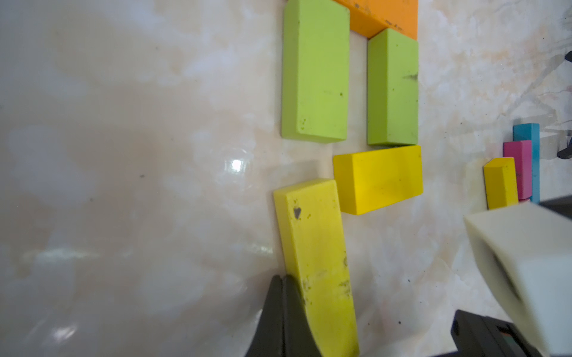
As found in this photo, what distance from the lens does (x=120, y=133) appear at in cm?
6.9

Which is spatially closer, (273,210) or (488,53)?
(273,210)

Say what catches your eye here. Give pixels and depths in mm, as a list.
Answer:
- orange block [386,15]: 111 mm
- table [124,154]: 70 mm
- bright yellow block [379,179]: 109 mm
- pink block [518,167]: 217 mm
- pale yellow block [313,247]: 88 mm
- spare yellow block [500,182]: 194 mm

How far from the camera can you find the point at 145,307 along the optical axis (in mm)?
74

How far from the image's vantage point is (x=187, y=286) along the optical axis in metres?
0.080

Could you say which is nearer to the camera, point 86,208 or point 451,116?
point 86,208

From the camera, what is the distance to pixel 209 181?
83 millimetres

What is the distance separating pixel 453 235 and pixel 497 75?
0.579 feet

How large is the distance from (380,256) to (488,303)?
193mm

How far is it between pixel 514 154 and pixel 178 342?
0.336 metres

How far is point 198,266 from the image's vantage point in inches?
3.21

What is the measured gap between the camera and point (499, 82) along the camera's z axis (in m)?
0.220

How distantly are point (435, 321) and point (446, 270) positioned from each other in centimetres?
4.0

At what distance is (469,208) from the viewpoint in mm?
191

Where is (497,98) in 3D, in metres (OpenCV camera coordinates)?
(0.233, -0.076, 0.217)

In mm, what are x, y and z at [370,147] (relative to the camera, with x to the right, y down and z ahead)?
(55, -16, 126)

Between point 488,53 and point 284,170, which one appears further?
point 488,53

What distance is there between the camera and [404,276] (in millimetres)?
145
